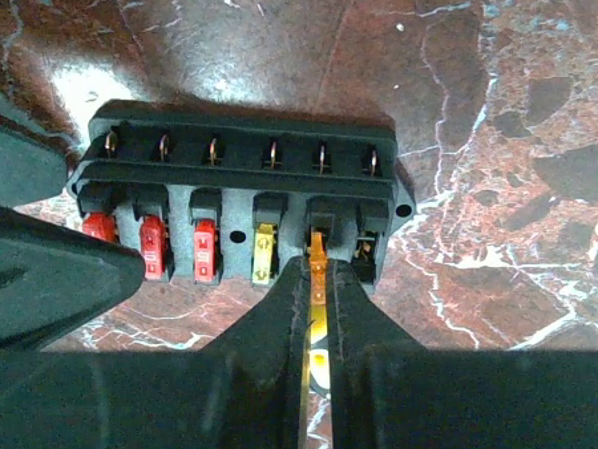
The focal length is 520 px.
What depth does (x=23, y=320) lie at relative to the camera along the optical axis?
11.8cm

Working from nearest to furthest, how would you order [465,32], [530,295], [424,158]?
[465,32]
[424,158]
[530,295]

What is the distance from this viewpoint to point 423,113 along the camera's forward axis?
15.8 cm

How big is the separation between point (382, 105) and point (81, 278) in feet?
0.315

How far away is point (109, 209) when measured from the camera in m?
0.145

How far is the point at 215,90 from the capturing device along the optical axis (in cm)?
15.6

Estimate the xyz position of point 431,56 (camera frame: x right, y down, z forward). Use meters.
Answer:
(0.038, -0.049, 0.148)

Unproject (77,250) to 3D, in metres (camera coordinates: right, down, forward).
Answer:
(-0.048, 0.006, 0.117)

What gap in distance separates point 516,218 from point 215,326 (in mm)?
125

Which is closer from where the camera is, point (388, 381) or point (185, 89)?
point (388, 381)

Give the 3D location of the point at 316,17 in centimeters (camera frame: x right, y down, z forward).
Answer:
(0.5, -5.7, 14.2)

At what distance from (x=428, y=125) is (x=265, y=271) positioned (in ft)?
0.222

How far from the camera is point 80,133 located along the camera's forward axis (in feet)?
0.543

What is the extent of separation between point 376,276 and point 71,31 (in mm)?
113

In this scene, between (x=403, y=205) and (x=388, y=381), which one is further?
(x=403, y=205)

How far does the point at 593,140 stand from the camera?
0.162 metres

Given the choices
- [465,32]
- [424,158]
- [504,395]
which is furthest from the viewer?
[424,158]

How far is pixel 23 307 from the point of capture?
0.378 feet

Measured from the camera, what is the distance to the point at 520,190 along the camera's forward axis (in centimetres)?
17.5

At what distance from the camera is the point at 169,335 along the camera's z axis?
8.72 inches

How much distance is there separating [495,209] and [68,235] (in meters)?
0.135

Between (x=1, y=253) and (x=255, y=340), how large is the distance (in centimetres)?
5.5

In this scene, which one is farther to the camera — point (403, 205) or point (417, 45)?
point (403, 205)
